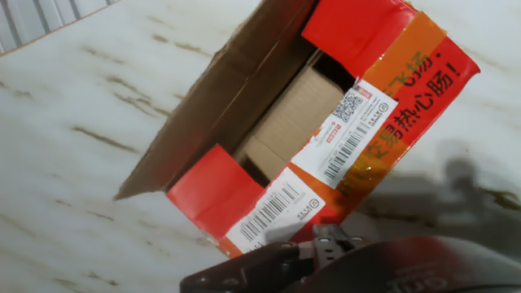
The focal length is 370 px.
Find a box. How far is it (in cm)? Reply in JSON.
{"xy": [266, 94], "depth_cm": 35.8}
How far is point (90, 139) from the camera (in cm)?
45.9
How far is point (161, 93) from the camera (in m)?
0.439
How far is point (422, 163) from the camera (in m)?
0.399
